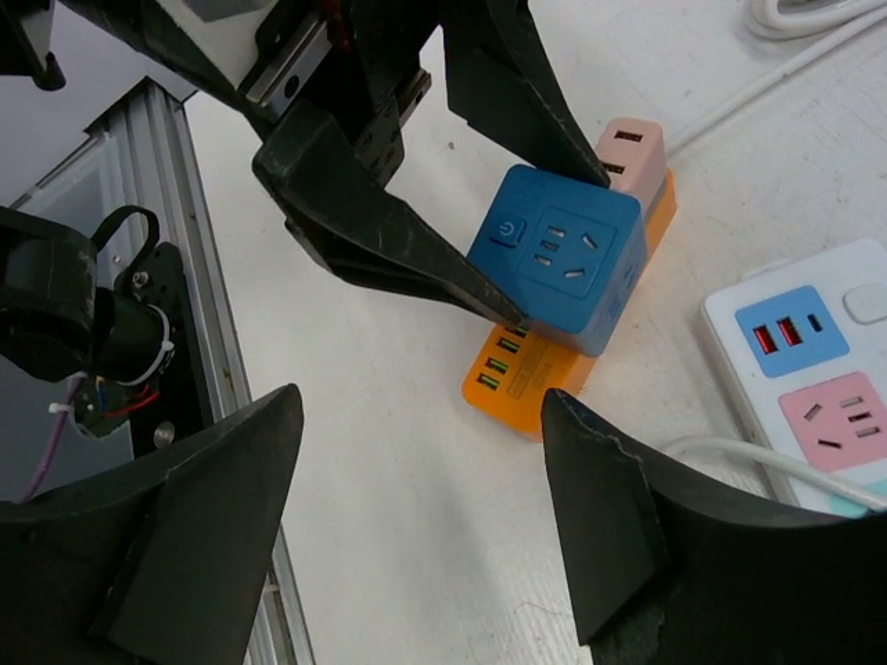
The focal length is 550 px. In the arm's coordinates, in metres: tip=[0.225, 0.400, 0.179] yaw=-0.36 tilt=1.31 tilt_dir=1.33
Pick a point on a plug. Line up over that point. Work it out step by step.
Plug: pixel (561, 243)
Where the gripper would land: (550, 482)
Gap right in the picture ≈ 0.033 m
Gap up in the picture ≈ 0.078 m
Picture right, in the arm's axes = (cos(yaw), sin(yaw)) = (cos(-0.36), sin(-0.36)) = (0.936, -0.352)
Picture up, in the arm's axes = (-sin(yaw), cos(yaw)) = (0.352, 0.936)
Move = gap right × picture right + gap up × picture up = 0.033 × (0.936, -0.352) + 0.078 × (0.352, 0.936) = (0.058, 0.061) m
New position = tip + move = (0.225, 0.400) + (0.058, 0.061) = (0.283, 0.461) m
Length of the move = √(0.058² + 0.061²) = 0.084 m
Lined up to begin with (within 0.02 m)? 0.084 ≥ 0.02, so no
